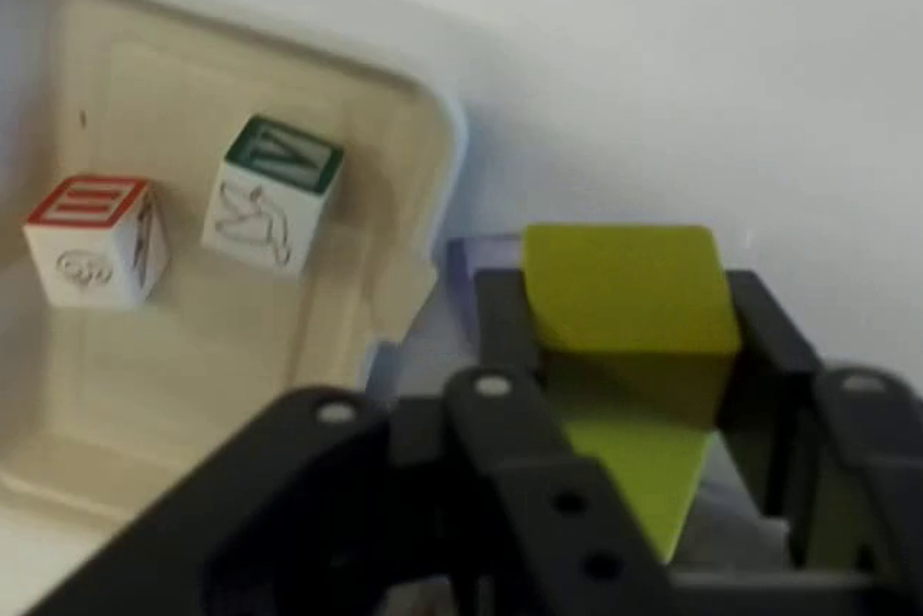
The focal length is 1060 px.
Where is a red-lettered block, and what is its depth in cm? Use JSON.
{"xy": [94, 223], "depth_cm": 31.5}
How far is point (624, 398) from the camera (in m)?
0.165
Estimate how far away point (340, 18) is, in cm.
29.8
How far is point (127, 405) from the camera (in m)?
0.397
